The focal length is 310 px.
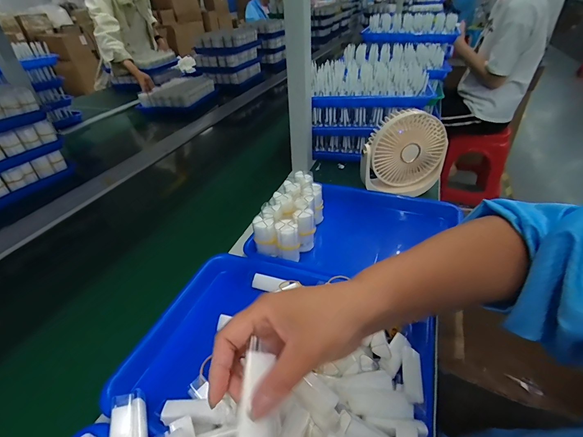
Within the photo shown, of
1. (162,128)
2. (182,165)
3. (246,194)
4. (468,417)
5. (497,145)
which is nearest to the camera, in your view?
(468,417)

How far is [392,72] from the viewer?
74.7 cm

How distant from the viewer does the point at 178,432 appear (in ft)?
0.844

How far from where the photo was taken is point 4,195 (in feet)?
2.363

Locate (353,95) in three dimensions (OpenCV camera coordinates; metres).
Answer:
(0.140, -0.277, 0.698)

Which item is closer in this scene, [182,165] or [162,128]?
[162,128]

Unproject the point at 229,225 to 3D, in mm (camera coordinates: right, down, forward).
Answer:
(-218, 24, 1098)

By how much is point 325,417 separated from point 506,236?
23.1cm

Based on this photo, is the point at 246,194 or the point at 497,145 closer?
the point at 246,194

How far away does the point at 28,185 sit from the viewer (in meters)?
0.756

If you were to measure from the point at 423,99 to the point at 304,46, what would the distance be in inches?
10.48

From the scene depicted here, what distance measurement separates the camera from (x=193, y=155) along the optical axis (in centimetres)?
200.7

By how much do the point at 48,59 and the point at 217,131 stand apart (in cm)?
65.2

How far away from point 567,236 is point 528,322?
0.085m

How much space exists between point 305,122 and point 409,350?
0.515 metres

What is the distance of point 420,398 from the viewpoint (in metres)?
0.307

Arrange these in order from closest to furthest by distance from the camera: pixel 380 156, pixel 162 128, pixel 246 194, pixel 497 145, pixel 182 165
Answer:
pixel 380 156, pixel 246 194, pixel 162 128, pixel 497 145, pixel 182 165

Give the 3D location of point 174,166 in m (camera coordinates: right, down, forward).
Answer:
(-0.756, -0.339, 2.009)

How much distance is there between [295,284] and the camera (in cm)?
44.8

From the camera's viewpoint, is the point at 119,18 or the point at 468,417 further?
the point at 119,18

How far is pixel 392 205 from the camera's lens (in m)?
0.604

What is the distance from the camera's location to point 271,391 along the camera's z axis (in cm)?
20.0

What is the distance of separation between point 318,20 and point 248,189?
1841 millimetres
